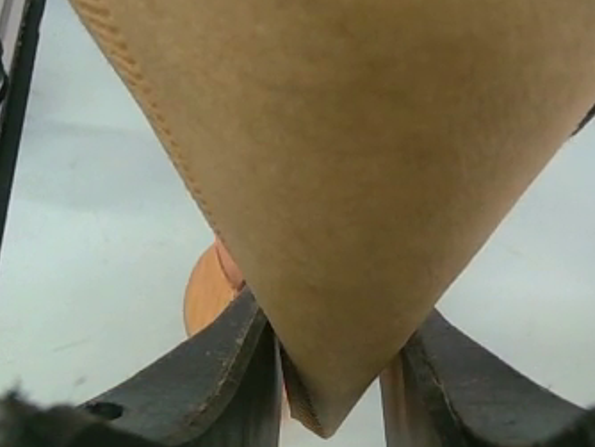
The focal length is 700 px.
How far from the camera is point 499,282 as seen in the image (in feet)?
2.29

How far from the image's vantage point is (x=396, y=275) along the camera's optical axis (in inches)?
3.06

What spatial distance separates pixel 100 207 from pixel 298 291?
1.842 ft

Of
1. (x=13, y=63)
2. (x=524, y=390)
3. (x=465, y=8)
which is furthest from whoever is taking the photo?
(x=13, y=63)

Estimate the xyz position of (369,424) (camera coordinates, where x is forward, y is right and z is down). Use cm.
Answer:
(57.1, 5.9, 16.4)

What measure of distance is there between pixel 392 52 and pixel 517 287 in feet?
2.26

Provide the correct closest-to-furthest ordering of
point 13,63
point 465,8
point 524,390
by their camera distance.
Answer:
1. point 465,8
2. point 524,390
3. point 13,63

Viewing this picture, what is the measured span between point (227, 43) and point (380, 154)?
0.02 metres

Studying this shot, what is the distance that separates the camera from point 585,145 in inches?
34.42

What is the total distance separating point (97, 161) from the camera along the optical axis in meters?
0.64

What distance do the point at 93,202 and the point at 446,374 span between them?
1.856 feet

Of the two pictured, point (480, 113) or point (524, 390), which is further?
point (524, 390)

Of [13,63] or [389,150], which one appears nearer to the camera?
[389,150]

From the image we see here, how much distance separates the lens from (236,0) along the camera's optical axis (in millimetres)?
50

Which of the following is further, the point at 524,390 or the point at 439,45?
the point at 524,390

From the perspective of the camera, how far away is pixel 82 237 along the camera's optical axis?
595 mm

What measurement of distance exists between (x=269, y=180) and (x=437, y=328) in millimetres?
52

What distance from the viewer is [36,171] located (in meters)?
0.62

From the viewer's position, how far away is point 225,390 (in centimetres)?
8.5

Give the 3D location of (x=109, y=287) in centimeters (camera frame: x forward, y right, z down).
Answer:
(57.6, -15.2, 5.2)

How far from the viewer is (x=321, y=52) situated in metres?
0.05

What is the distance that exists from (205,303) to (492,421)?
36.6 centimetres

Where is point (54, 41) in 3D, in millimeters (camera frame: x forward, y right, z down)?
(712, -245, -184)
